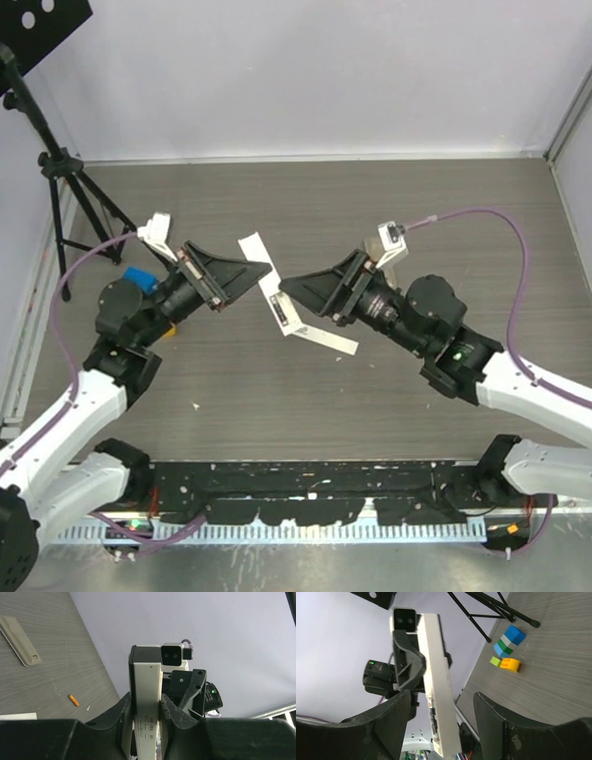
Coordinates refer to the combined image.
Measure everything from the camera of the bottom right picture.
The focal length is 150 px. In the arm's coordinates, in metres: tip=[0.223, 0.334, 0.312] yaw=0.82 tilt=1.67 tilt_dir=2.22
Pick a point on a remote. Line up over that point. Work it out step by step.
Remote: pixel (437, 679)
Going straight down, the gripper lands at: (441, 693)
Error right in the picture ≈ 0.004 m
Error up in the picture ≈ 0.013 m
Picture right, in the arm's axes = (cos(yaw), sin(yaw)) = (cos(0.82), sin(0.82)) = (0.682, 0.731)
Picture up, in the arm's axes = (-sin(yaw), cos(yaw)) = (-0.731, 0.682)
Move = error right × picture right + error up × picture up = 0.004 × (0.682, 0.731) + 0.013 × (-0.731, 0.682) = (-0.007, 0.012) m
New position = tip + move = (0.223, 0.334) + (-0.007, 0.012) = (0.216, 0.346) m
Distance to move = √((-0.007)² + 0.012²) = 0.014 m
Lined up already (within 0.02 m)? 0.014 < 0.02, so yes
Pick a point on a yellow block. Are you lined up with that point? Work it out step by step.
Yellow block: pixel (510, 665)
Going straight down, the gripper lands at: (441, 693)
Error right in the picture ≈ -0.031 m (measured parallel to the ground, though from here the point appears right of the landing spot)
Error up in the picture ≈ 0.264 m
Picture right, in the arm's axes = (cos(yaw), sin(yaw)) = (cos(0.82), sin(0.82)) = (0.682, 0.731)
Picture up, in the arm's axes = (-sin(yaw), cos(yaw)) = (-0.731, 0.682)
Move = error right × picture right + error up × picture up = -0.031 × (0.682, 0.731) + 0.264 × (-0.731, 0.682) = (-0.214, 0.157) m
New position = tip + move = (0.223, 0.334) + (-0.214, 0.157) = (0.009, 0.491) m
Distance to move = √((-0.214)² + 0.157²) = 0.265 m
Lined up (within 0.02 m)? 0.265 ≥ 0.02, so no
